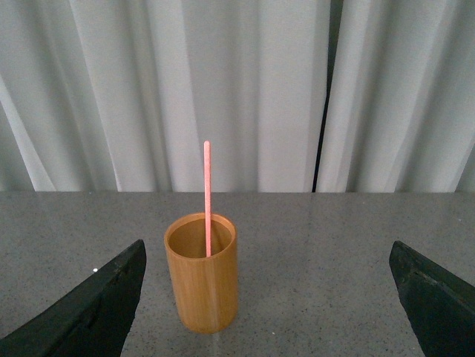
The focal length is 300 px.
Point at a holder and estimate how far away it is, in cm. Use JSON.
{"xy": [202, 285], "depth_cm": 31.6}
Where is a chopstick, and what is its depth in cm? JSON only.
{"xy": [206, 196], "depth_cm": 35.5}
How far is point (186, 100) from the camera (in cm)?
54.1
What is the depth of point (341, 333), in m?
0.363
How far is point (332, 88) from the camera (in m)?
0.549
